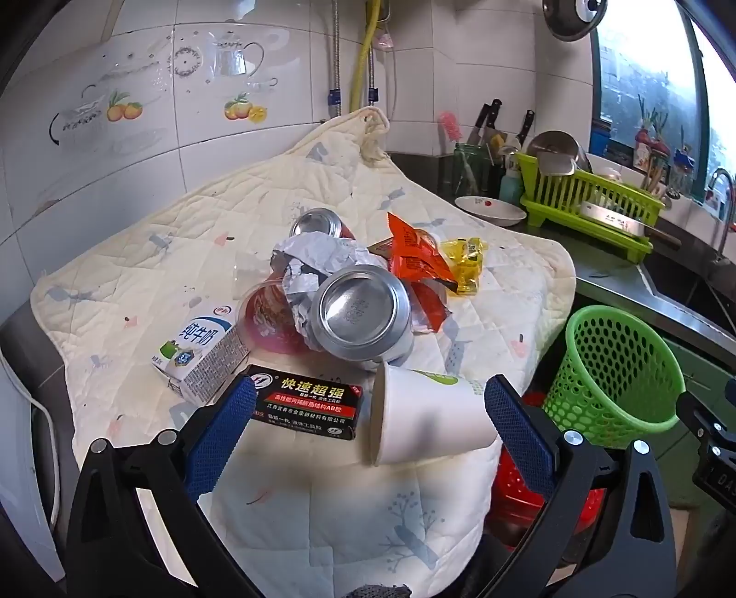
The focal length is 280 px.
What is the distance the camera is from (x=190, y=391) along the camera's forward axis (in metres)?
0.200

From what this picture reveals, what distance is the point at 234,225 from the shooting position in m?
0.443

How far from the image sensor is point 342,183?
53.5 cm

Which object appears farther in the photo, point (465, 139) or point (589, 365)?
point (465, 139)

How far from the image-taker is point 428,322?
30.4 cm

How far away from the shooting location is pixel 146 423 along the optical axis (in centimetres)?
19.1

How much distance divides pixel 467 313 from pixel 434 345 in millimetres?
74

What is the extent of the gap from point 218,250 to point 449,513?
462mm

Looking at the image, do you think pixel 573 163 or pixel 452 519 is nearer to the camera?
pixel 452 519

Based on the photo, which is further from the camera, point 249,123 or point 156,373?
point 249,123

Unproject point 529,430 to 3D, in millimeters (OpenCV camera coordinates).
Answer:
(49, 41, 70)

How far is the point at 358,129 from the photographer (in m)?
0.514

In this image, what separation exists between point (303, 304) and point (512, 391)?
159mm

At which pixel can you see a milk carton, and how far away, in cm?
(200, 352), 21.7 cm

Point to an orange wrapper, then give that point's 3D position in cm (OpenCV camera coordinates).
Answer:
(416, 255), at (4.5, -4.0, 27.0)

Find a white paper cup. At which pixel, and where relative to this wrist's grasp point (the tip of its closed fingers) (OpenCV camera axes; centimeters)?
(428, 416), offset (3.6, 3.9, 3.1)

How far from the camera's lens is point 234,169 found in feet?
1.501

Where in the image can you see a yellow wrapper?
[467, 260]

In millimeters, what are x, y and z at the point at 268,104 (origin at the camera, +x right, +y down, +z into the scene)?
(-206, -393, 454)

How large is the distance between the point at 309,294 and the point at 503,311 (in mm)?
252

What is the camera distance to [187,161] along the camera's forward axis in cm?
37.4

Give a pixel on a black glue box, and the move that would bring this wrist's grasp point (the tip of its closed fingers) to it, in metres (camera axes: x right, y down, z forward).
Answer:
[306, 407], offset (-0.049, 0.051, 0.075)

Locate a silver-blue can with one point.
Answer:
[361, 313]
